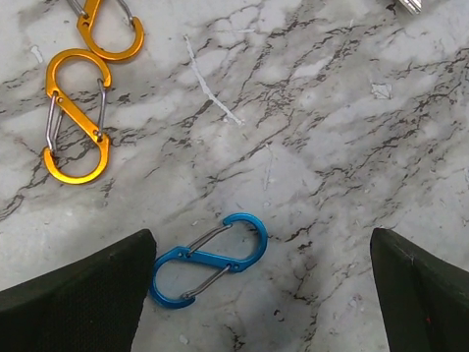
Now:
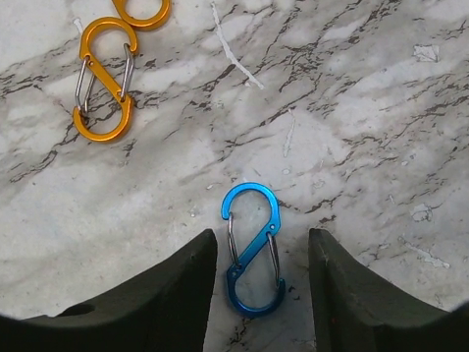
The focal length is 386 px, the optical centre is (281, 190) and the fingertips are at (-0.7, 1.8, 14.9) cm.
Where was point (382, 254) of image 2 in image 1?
[351, 272]
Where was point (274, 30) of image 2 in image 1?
[248, 67]
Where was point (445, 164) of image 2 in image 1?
[399, 190]
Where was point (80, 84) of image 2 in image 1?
[51, 122]
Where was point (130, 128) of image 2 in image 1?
[107, 167]
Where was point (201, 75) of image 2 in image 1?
[179, 110]
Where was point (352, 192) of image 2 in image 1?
[325, 219]
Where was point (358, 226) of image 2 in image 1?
[331, 249]
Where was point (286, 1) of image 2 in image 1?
[258, 37]
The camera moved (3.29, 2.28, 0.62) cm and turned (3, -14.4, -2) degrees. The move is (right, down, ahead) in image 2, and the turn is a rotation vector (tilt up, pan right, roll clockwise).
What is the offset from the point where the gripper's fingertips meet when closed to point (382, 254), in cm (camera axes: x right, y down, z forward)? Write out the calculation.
In image 1: (351, 272)
Lens distortion: small
Corrected for the turn = (351, 272) rotated by (-3, 14.4, 2) degrees = (456, 306)
Disparity in x = 456 - 382 = 74 px
Pixels from centre = 456 - 281 = 175 px
Depth = (focal length * move right - pixels from centre * move ahead) / disparity = (386 * 3.29 - 175 * 0.62) / 74 = (1269.94 - 108.5) / 74 = 1161.44 / 74 = 15.7 cm
Right of the camera = (x - centre x) * depth / focal length = (382 - 281) * 15.7 / 386 = 4.1 cm
Down from the camera = (y - centre y) * depth / focal length = (254 - 190) * 15.7 / 386 = 2.6 cm
Offset = (right, down, depth) - fingertips = (4.1, 2.6, 15.7) - (-0.7, 1.8, 14.9) = (4.8, 0.8, 0.8) cm
Between the fingers? maybe
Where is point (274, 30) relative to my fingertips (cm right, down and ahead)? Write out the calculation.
In image 1: (248, 67)
Lens distortion: small
Corrected for the turn = (248, 67) rotated by (-3, 14.4, 2) degrees = (349, 88)
Disparity in x = 349 - 274 = 75 px
Pixels from centre = 349 - 281 = 68 px
Depth = (focal length * move right - pixels from centre * move ahead) / disparity = (386 * 3.29 - 68 * 0.62) / 75 = (1269.94 - 42.16) / 75 = 1227.78 / 75 = 16.4 cm
Right of the camera = (x - centre x) * depth / focal length = (274 - 281) * 16.4 / 386 = -0.3 cm
Down from the camera = (y - centre y) * depth / focal length = (30 - 190) * 16.4 / 386 = -6.8 cm
Offset = (right, down, depth) - fingertips = (-0.3, -6.8, 16.4) - (-0.7, 1.8, 14.9) = (0.4, -8.6, 1.5) cm
Between the fingers? no
